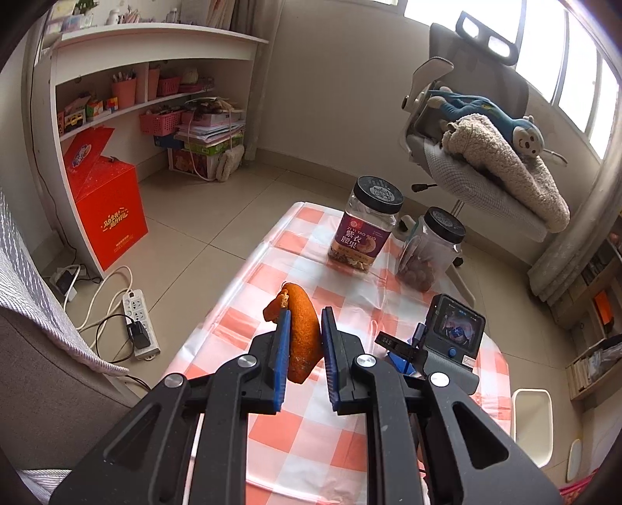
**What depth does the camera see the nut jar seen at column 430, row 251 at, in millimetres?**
417

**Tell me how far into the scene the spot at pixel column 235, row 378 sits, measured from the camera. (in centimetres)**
6.7

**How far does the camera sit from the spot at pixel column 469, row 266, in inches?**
42.1

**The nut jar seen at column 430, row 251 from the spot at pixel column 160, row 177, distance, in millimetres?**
1297

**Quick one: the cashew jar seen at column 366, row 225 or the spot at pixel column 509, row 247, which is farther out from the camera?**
spot at pixel column 509, row 247

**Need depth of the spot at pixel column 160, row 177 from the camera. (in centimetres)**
108.1

